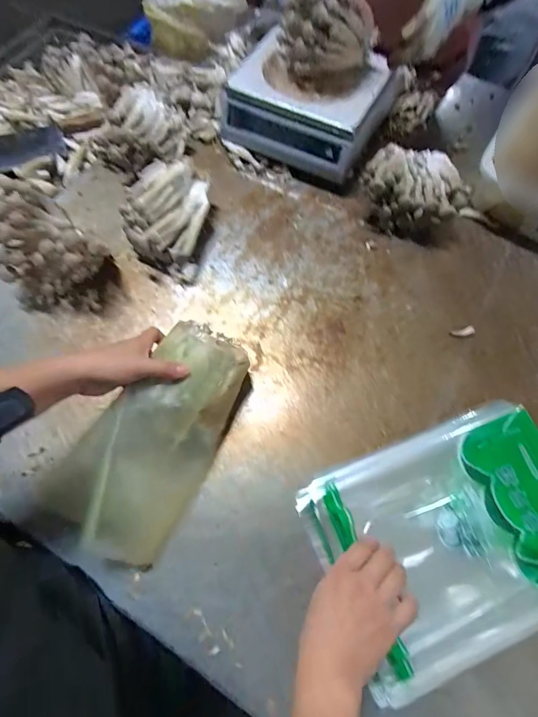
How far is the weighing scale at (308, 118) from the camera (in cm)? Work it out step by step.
Endpoints: (232, 72), (376, 129)
Real size ≈ 29.6 cm
Size in the image = √((376 − 232)² + (129 − 72)²) = 155 px
Focal length ≈ 370 px
Depth = focal length × real size / size in the image = 370 × 29.6 / 155 = 70.7 cm
